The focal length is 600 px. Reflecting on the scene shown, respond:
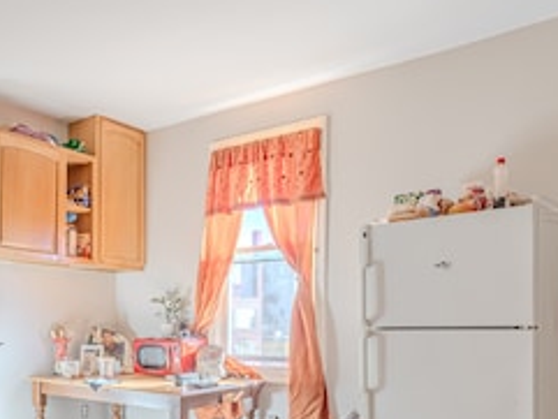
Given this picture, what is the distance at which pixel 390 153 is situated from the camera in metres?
3.83

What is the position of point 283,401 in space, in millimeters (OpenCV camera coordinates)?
(19, 1277, 3926)

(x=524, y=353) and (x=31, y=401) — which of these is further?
(x=31, y=401)

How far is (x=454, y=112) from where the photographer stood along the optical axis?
3710 mm

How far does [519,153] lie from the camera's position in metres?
3.53

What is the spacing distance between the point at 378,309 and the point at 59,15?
2110mm

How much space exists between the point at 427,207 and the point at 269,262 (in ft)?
4.65

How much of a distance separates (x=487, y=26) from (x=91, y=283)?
9.89ft

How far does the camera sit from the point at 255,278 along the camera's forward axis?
13.9 feet

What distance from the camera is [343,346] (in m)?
3.78

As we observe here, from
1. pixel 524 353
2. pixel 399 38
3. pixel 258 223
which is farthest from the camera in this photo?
pixel 258 223

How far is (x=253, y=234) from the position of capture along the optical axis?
427 centimetres

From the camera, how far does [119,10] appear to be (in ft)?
9.90

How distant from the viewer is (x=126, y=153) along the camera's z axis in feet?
15.0

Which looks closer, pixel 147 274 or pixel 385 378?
pixel 385 378

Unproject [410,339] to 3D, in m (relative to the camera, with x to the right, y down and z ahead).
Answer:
(0.58, 0.61, 2.90)

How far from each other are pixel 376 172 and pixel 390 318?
1.15m

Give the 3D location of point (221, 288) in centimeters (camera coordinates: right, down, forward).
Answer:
(-42, 56, 417)

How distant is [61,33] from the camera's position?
318cm

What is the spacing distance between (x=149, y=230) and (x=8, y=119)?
1.31 metres

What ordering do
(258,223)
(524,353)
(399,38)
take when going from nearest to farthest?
(524,353), (399,38), (258,223)

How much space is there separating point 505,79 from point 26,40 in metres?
2.52

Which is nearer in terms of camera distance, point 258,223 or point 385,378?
point 385,378
